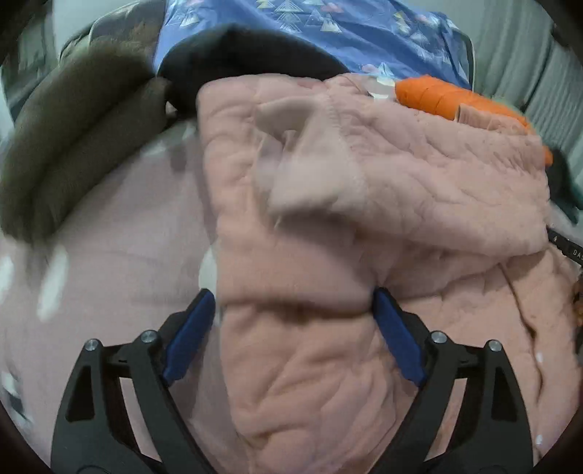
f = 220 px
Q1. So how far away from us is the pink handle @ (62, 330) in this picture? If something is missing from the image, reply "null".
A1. null

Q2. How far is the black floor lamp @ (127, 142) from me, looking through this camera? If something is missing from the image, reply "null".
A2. null

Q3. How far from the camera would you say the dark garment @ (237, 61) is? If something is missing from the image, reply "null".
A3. 0.151 m.

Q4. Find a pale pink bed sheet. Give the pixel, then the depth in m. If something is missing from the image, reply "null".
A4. (120, 261), 0.112 m

